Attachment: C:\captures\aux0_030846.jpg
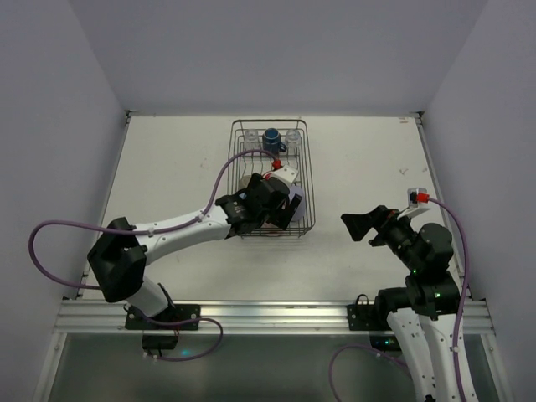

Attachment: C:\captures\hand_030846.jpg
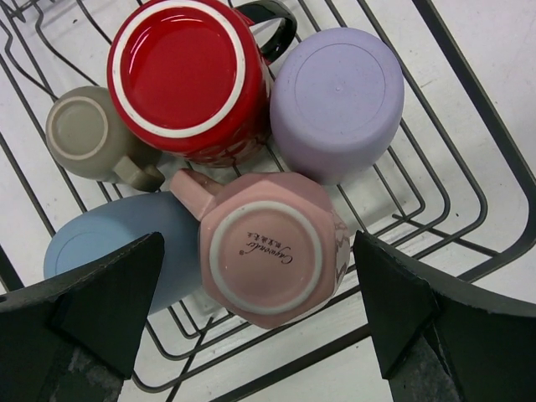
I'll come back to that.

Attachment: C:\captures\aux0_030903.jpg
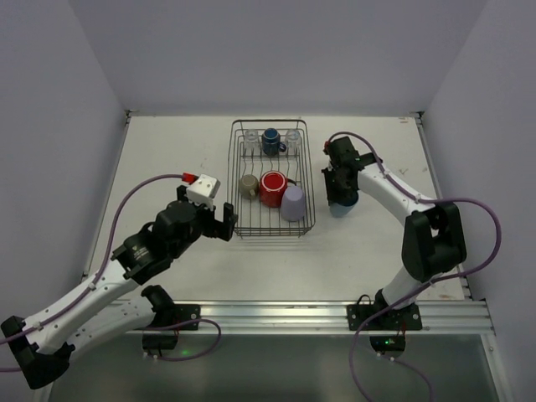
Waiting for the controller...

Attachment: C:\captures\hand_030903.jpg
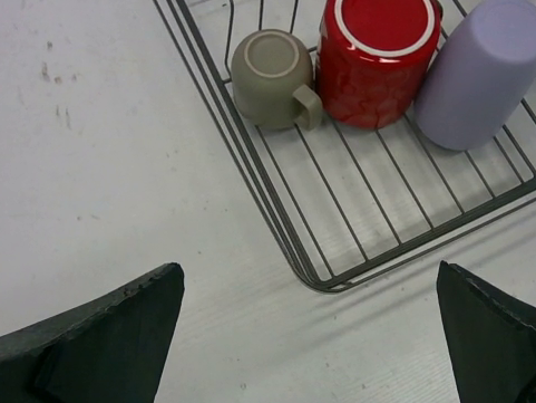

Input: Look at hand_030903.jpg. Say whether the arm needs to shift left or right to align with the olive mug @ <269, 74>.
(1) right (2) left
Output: (2)
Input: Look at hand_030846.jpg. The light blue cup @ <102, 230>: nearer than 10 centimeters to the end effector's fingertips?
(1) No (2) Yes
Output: (2)
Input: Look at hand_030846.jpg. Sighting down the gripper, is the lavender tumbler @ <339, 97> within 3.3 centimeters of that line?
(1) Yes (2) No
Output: (2)
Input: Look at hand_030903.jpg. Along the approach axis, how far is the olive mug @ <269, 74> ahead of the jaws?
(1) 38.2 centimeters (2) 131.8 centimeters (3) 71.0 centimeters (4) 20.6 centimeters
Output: (4)
